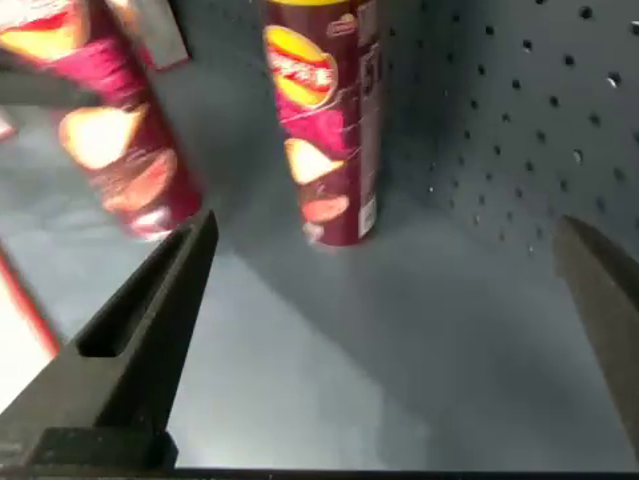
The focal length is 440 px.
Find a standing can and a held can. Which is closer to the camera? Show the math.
Standing can: pixel (325, 120), depth ≈ 26.9 cm
Held can: pixel (119, 134), depth ≈ 23.2 cm
Comparison: 23.2 < 26.9
Closer to the camera: held can
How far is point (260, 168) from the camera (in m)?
0.44
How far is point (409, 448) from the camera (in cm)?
27.9
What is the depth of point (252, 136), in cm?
46.6
